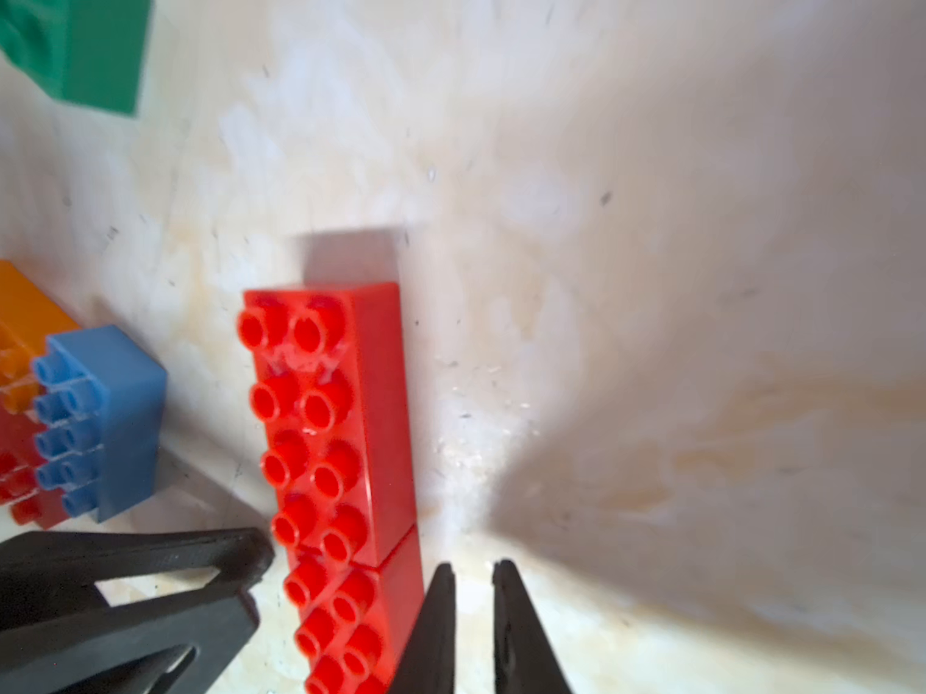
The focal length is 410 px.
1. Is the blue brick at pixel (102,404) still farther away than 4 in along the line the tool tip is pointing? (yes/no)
No.
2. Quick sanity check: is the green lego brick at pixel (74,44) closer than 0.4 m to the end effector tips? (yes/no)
Yes.
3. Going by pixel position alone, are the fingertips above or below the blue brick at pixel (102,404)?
Below.
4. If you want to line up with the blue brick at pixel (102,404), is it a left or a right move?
Left.
